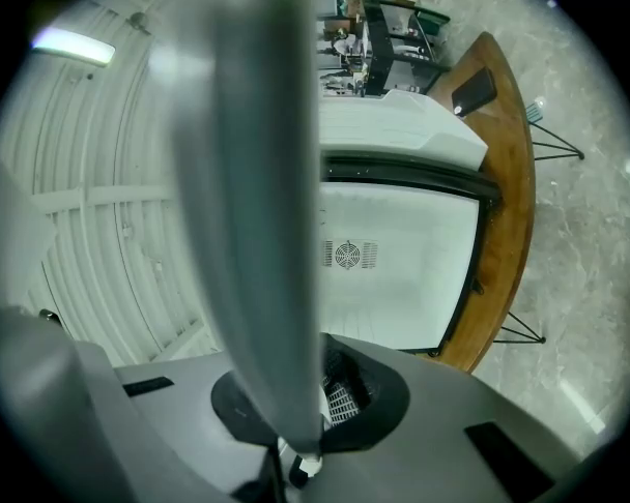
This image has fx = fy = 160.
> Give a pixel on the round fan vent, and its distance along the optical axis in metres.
(346,253), 0.508 metres
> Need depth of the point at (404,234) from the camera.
0.465 metres
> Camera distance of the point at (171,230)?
1.338 metres
